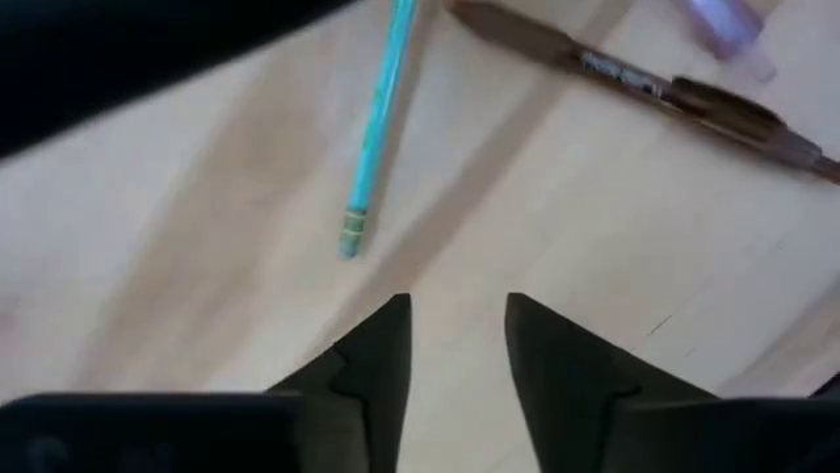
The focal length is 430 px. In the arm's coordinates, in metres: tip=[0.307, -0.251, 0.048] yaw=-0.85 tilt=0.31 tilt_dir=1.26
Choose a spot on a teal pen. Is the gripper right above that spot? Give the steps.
Teal pen: pixel (365, 183)
Where the gripper would land: (473, 278)
Gap right in the image: about -0.043 m
Gap up in the image: about 0.038 m
Image right, in the arm's axes = (cos(yaw), sin(yaw)) = (cos(-0.85), sin(-0.85)) = (0.660, -0.751)
Image up, in the arm's axes = (-sin(yaw), cos(yaw)) = (0.751, 0.660)
Move = gap right * image right + gap up * image up = -0.043 * (0.660, -0.751) + 0.038 * (0.751, 0.660) = (0.000, 0.057) m
Target = tip + move = (0.307, -0.251) + (0.000, 0.057) = (0.307, -0.194) m
Length of the move = sqrt(0.000^2 + 0.057^2) = 0.057 m
Lined up (within 0.02 m)? 0.057 >= 0.02, so no
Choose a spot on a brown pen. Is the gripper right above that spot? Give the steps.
Brown pen: pixel (727, 113)
Where the gripper would land: (473, 278)
Gap right in the image: about 0.085 m
Gap up in the image: about 0.059 m
Image right, in the arm's axes = (cos(yaw), sin(yaw)) = (cos(-0.85), sin(-0.85)) = (0.660, -0.751)
Image up, in the arm's axes = (-sin(yaw), cos(yaw)) = (0.751, 0.660)
Move = gap right * image right + gap up * image up = 0.085 * (0.660, -0.751) + 0.059 * (0.751, 0.660) = (0.100, -0.025) m
Target = tip + move = (0.307, -0.251) + (0.100, -0.025) = (0.407, -0.276) m
Length of the move = sqrt(0.100^2 + (-0.025)^2) = 0.103 m
Lined up (within 0.02 m)? 0.103 >= 0.02, so no
